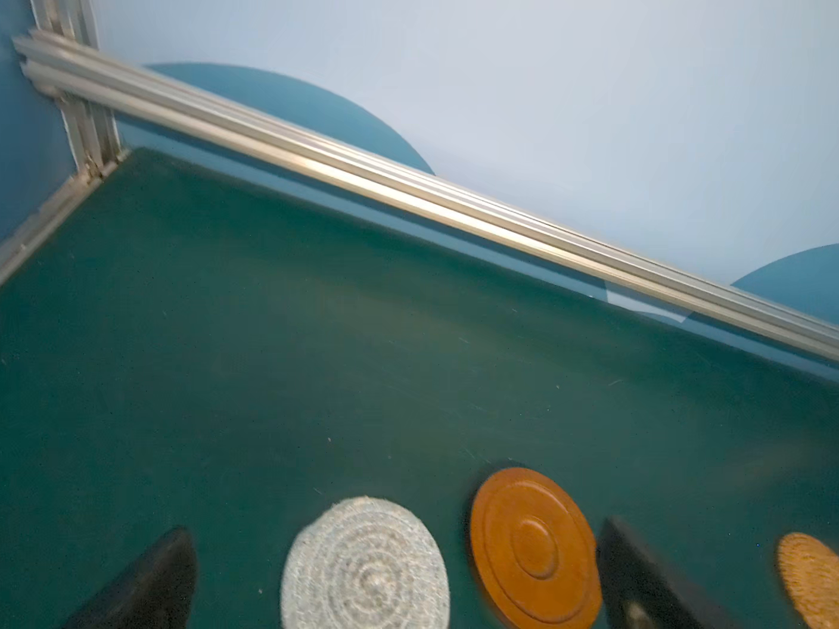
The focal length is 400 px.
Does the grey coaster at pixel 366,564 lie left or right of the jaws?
left
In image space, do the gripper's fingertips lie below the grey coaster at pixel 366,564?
no
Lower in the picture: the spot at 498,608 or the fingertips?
the spot at 498,608
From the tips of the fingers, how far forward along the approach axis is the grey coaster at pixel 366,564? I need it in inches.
4.0 inches
